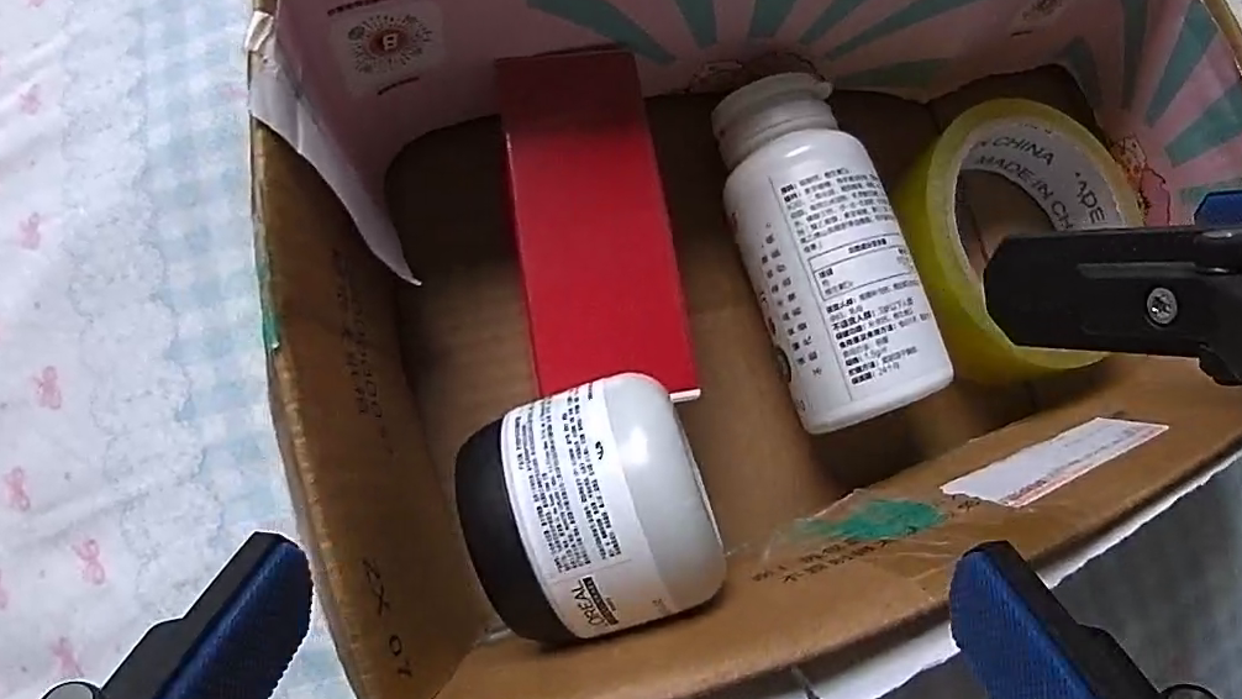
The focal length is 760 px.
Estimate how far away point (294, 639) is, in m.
0.104
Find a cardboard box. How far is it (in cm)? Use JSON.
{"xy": [842, 532], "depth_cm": 19.1}
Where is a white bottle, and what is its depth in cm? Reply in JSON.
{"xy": [815, 226], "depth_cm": 21.1}
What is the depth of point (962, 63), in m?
0.254
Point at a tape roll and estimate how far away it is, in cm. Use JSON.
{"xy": [1020, 142], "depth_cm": 24.8}
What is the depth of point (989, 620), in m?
0.096
